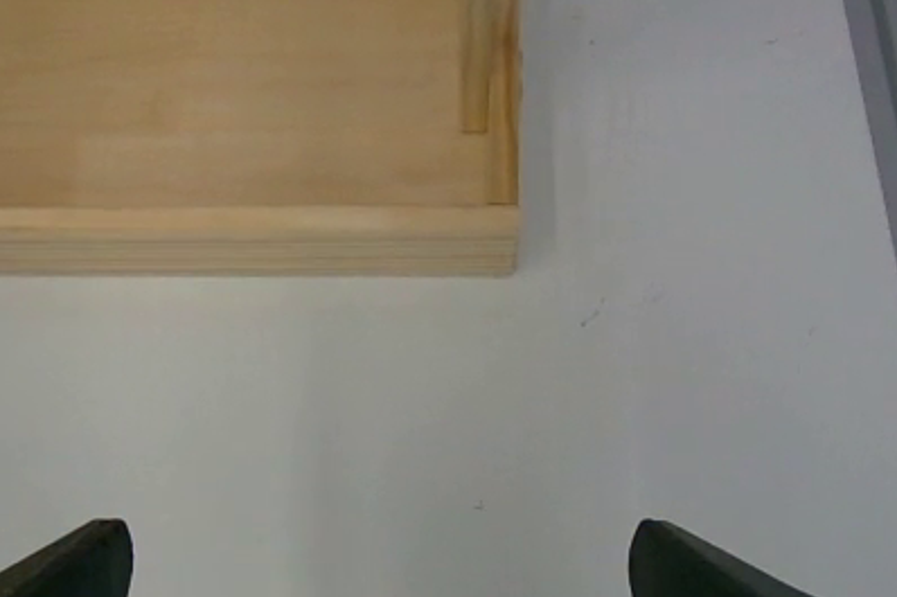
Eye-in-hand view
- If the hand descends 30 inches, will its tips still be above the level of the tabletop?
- No
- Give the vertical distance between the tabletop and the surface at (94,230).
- It's 1.9 inches up.
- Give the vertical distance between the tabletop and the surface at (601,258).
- Its height is 0.0 inches.
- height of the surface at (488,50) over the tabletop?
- It's 2.5 inches up.
